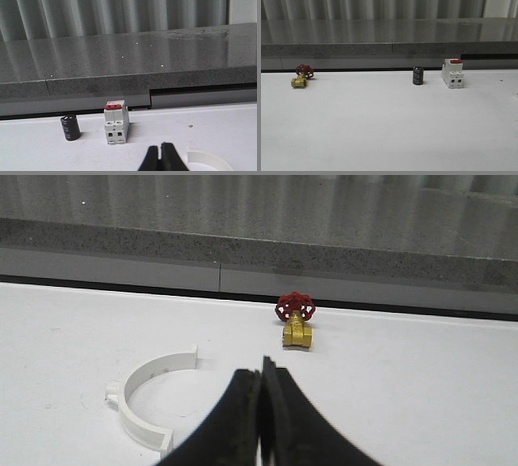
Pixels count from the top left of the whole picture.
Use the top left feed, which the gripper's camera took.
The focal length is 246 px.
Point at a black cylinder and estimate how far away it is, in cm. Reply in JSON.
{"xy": [70, 128], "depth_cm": 48.7}
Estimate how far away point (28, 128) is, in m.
0.562
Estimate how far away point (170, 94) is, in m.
0.593
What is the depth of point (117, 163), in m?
0.423
